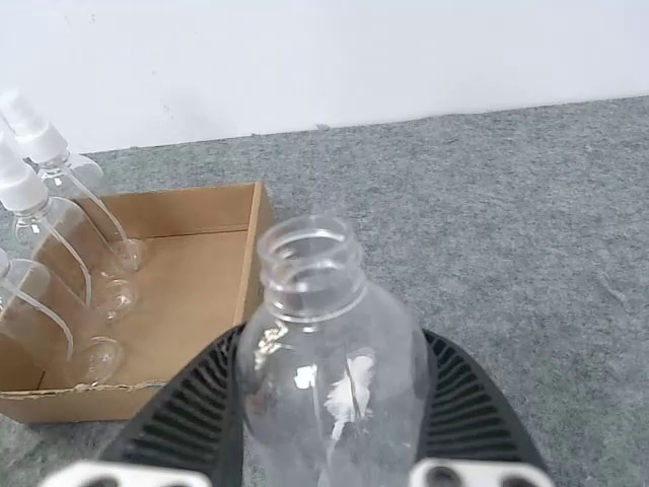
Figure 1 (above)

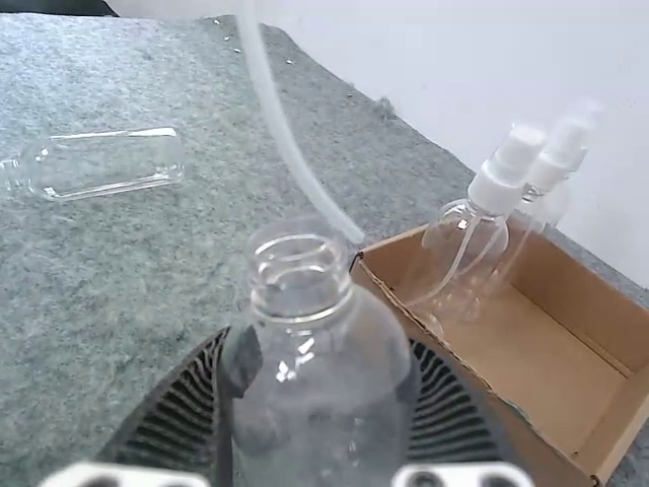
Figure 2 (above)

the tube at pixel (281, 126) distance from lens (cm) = 50.5
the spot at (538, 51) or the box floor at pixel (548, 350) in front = box floor at pixel (548, 350)
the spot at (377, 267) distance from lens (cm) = 30.8
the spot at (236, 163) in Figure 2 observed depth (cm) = 42.3
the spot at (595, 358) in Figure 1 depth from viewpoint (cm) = 28.1
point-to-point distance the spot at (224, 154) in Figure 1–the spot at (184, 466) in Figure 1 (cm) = 40.4
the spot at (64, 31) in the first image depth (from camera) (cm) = 38.9
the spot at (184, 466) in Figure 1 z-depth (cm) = 8.1
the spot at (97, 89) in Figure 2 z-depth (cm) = 44.8
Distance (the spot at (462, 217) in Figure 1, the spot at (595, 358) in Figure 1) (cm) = 13.8
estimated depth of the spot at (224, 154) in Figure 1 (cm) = 45.5
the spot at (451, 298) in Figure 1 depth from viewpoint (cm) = 32.0
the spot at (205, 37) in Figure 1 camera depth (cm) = 39.6
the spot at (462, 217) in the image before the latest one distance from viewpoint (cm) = 36.8
